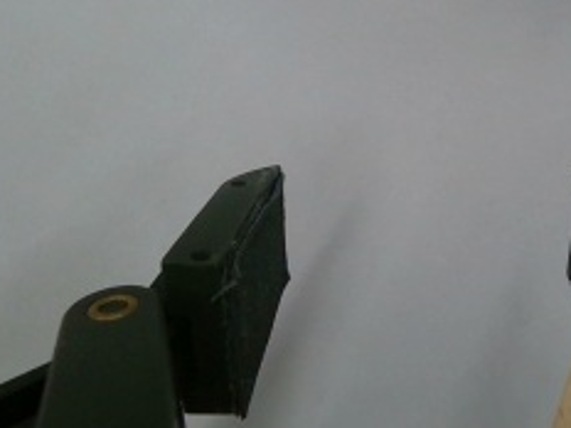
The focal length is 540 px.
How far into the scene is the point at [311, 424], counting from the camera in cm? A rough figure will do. ~15 centimeters.
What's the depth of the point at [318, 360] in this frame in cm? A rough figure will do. ~16 centimeters.
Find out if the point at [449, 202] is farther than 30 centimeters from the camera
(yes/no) No.
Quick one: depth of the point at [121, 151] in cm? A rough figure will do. ~17 centimeters.
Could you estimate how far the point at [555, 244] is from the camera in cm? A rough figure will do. ~17 centimeters.
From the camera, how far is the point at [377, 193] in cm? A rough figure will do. ~17 centimeters.
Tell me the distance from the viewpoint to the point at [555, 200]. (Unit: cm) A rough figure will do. ~18 centimeters.
